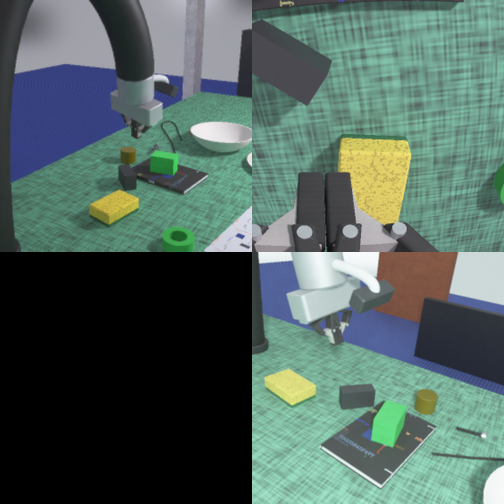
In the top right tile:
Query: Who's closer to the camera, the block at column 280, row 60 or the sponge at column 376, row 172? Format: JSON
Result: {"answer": "block"}
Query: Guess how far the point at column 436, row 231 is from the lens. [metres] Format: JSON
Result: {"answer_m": 0.313}
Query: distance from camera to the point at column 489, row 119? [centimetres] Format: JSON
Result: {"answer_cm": 25.0}
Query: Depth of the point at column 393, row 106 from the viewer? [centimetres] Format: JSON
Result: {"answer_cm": 23.9}
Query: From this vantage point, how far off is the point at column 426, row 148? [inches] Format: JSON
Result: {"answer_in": 10.2}
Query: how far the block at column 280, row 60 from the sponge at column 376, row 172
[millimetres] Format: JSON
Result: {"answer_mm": 116}
